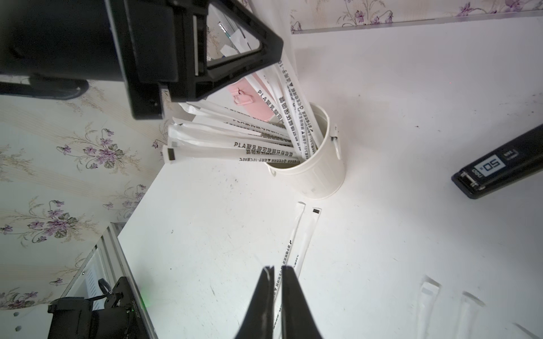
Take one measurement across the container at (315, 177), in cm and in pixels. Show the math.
Physical size ≈ 9.2 cm
Edge pixels: (293, 188), (337, 129)
Size in pixels = √((337 − 293)² + (188 − 129)²) = 74 px
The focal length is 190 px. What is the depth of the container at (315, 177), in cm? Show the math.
Depth = focal length × physical size ÷ size in pixels = 190 × 9.2 ÷ 74 = 23.6 cm
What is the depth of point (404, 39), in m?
0.350
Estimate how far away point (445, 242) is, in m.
0.219
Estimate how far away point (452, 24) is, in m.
0.318
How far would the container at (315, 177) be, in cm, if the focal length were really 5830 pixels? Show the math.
Depth = focal length × physical size ÷ size in pixels = 5830 × 9.2 ÷ 74 = 724.8 cm
